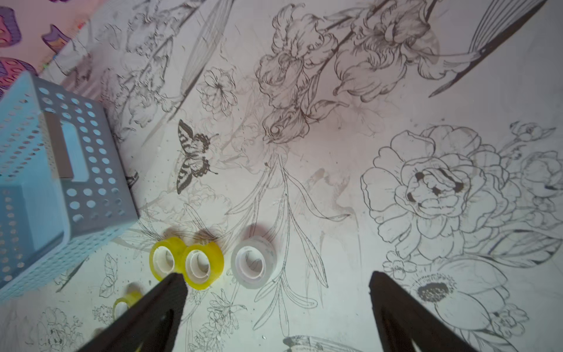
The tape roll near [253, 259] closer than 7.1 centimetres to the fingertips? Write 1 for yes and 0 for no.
0
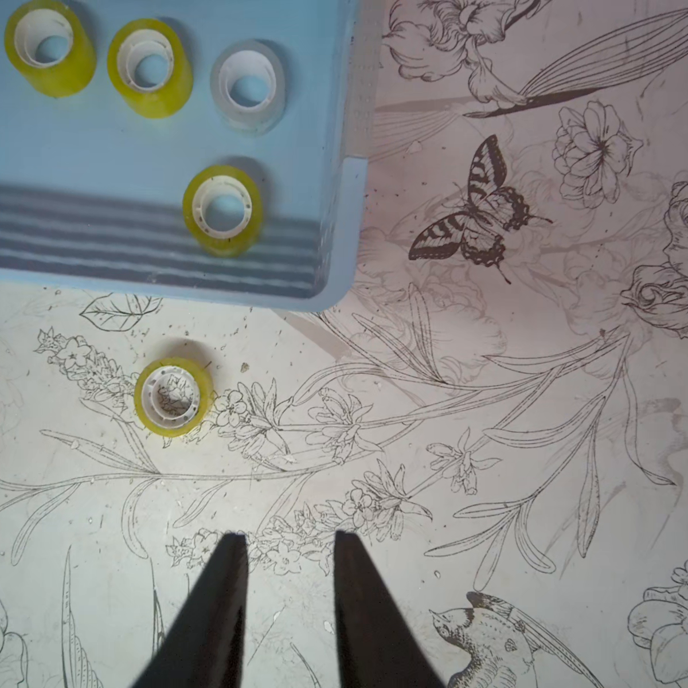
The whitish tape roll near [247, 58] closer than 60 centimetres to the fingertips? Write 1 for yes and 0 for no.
1
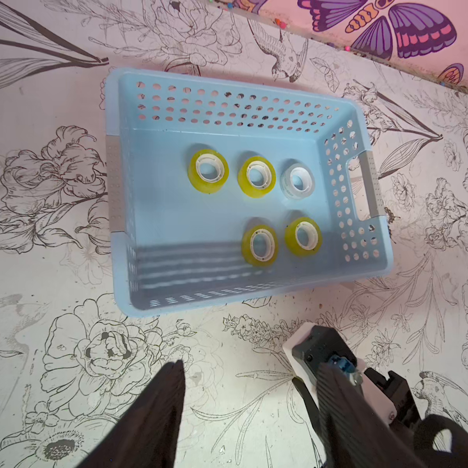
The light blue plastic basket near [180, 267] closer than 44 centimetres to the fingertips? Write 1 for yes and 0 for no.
1
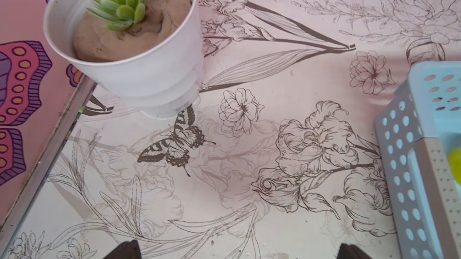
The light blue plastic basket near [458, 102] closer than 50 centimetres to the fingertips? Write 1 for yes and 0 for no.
1
